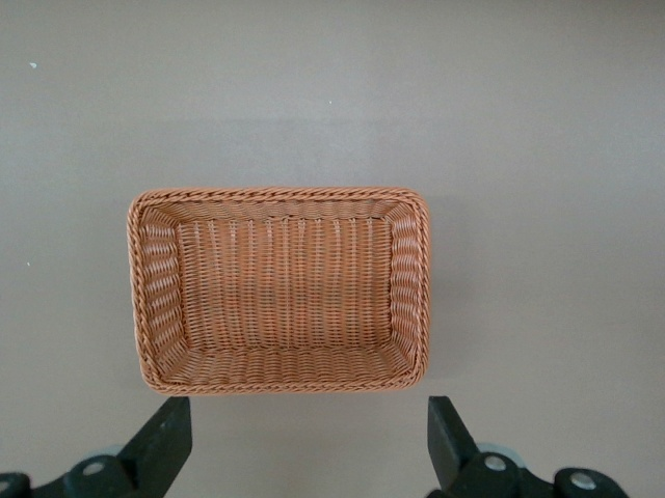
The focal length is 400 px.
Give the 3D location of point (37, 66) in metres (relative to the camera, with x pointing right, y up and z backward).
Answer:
(-0.353, 0.221, -0.474)

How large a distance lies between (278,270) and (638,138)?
1.637ft

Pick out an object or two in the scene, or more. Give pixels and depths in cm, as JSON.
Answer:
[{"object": "brown basket", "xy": [282, 193], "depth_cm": 43.9}]

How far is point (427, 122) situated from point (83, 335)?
1.721 feet

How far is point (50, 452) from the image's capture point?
0.546 meters

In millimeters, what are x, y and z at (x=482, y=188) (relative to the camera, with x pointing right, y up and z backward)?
(191, 85, -522)

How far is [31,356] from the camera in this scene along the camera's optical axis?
52.7 centimetres

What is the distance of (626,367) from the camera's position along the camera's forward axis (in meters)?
0.571

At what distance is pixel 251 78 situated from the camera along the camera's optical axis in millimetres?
487

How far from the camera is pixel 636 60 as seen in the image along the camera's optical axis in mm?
506

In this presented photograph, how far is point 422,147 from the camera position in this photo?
51.0 cm

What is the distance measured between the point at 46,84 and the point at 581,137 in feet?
2.191

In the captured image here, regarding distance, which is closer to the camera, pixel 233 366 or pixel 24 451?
pixel 233 366

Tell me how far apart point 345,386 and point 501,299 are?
0.816ft

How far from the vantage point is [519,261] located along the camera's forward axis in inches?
21.29

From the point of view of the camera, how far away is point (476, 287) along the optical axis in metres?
0.543

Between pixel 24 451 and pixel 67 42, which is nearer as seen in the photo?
pixel 67 42

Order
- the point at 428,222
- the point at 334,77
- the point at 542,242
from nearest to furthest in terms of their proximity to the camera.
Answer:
the point at 428,222 → the point at 334,77 → the point at 542,242
